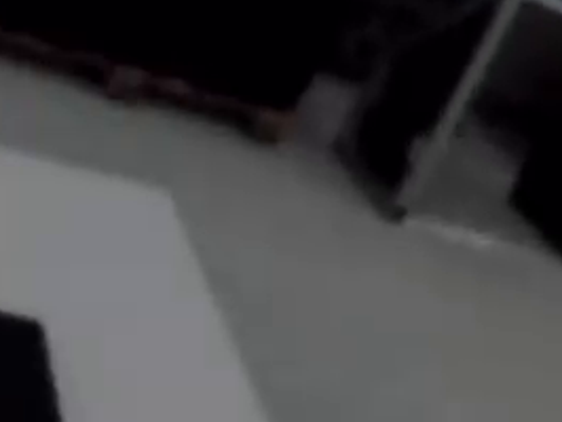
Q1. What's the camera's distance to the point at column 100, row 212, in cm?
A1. 102.9

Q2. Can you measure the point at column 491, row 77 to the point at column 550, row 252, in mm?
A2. 776

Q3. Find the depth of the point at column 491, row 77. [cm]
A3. 326.0

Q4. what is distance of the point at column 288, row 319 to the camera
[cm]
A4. 255.7

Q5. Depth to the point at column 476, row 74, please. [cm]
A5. 320.1

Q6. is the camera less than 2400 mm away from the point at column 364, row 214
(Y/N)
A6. N

